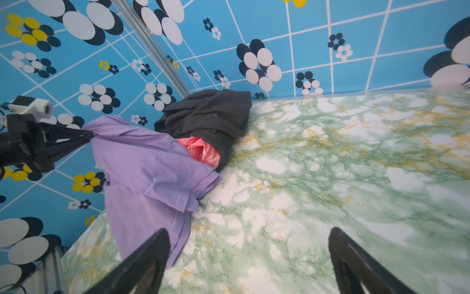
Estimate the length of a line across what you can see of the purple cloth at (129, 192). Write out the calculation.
Physical span ≈ 25.5 cm
Edge pixels: (111, 229), (160, 133)
Span in the image = √((160 − 111)² + (229 − 133)²) = 108 px
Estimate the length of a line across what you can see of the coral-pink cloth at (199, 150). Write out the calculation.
Physical span ≈ 11.2 cm
Edge pixels: (183, 138), (218, 164)
Span in the image = √((218 − 183)² + (164 − 138)²) = 44 px
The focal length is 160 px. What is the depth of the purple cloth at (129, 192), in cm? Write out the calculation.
Depth = focal length × physical span ÷ span in the image = 160 × 25.5 ÷ 108 = 37.8 cm
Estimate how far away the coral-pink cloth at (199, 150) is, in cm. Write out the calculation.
Depth = focal length × physical span ÷ span in the image = 160 × 11.2 ÷ 44 = 40.7 cm
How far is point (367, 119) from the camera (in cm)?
37.3
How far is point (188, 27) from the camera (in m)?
0.593
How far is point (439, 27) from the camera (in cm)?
31.5
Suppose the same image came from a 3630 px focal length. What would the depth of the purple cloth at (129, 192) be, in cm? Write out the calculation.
Depth = focal length × physical span ÷ span in the image = 3630 × 25.5 ÷ 108 = 857.1 cm
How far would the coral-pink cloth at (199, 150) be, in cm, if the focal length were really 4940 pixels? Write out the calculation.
Depth = focal length × physical span ÷ span in the image = 4940 × 11.2 ÷ 44 = 1257.5 cm
